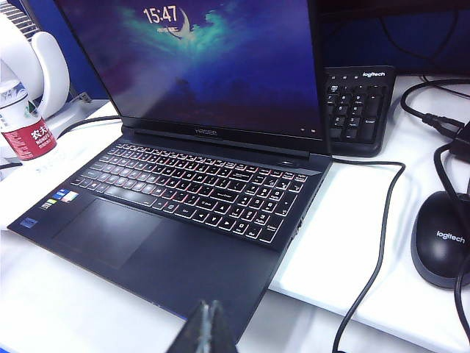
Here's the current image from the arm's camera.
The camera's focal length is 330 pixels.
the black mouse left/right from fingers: Right: 16.7 cm
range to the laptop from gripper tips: 29.9 cm
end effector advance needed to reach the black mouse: 14.2 cm
